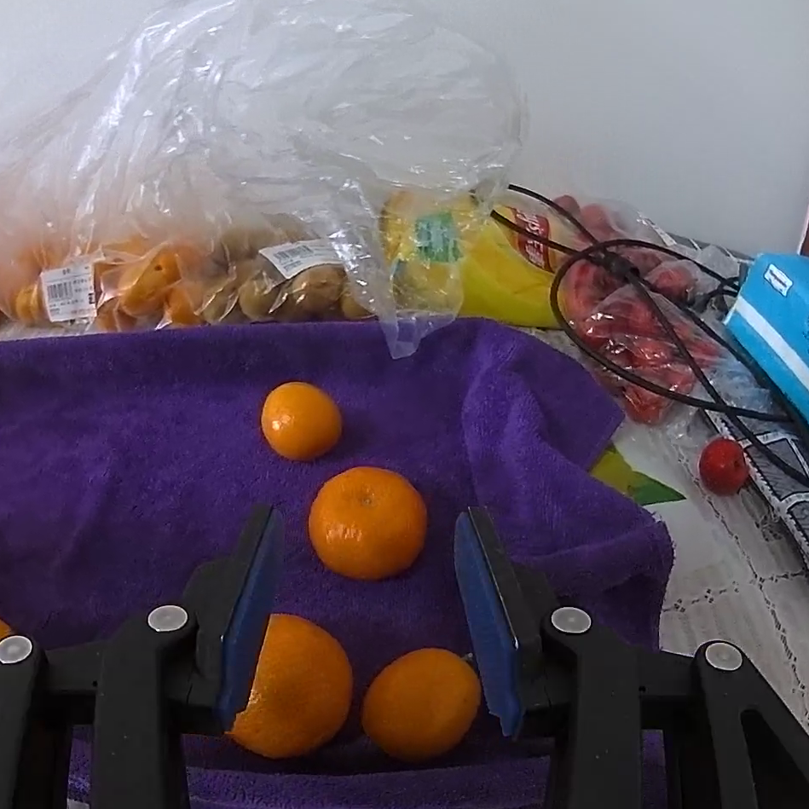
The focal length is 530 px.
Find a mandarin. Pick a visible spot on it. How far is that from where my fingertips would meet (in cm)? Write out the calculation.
Where the fingertips would meet: at (374, 531), depth ~ 12.9 cm
Mandarin: at (368, 523), depth ~ 17.1 cm
Forward = object depth - fingertip depth = 17.1 - 12.9 = 4.2 cm
Right of the fingertips ~ -0.2 cm
Down from the fingertips ~ 0.9 cm
Total distance = sqrt(forward**2 + right**2 + down**2) = sqrt(4.2**2 + (-0.2)**2 + 0.9**2) = 4.3 cm
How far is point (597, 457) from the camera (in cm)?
21.9
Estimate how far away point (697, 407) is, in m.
0.232
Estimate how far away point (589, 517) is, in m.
0.157
